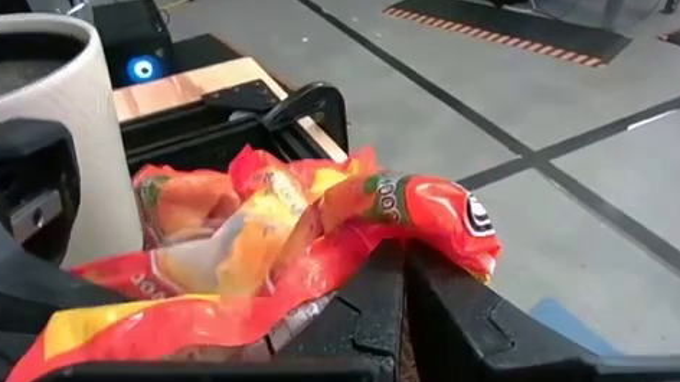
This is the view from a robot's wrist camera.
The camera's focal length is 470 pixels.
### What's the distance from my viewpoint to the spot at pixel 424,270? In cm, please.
8.7 cm

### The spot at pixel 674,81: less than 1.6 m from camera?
no

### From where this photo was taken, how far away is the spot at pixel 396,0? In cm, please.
338.7 cm

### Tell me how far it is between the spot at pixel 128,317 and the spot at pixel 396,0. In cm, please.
361.2 cm

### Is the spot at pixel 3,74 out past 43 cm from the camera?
no

